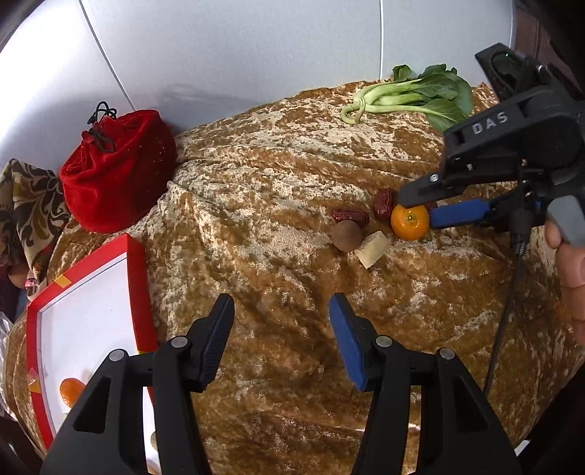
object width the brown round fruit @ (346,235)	1 in.
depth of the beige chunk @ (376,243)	6 in.
